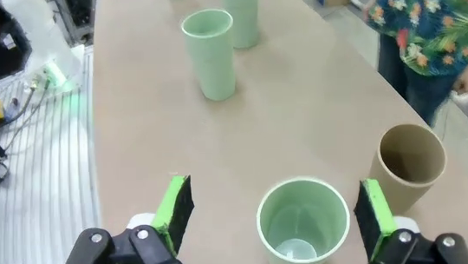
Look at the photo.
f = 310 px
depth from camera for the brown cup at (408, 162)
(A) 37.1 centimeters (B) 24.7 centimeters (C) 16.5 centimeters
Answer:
(A)
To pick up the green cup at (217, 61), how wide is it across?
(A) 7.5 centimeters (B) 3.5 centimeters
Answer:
(A)
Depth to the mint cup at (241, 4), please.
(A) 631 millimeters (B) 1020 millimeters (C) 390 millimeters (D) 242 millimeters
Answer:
(A)
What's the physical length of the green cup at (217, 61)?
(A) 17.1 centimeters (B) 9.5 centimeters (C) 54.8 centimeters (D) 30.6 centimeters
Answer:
(A)
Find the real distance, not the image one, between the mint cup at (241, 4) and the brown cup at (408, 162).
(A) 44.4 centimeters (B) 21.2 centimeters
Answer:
(A)
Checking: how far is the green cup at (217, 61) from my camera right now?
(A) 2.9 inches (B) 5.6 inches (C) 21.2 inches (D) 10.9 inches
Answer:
(C)
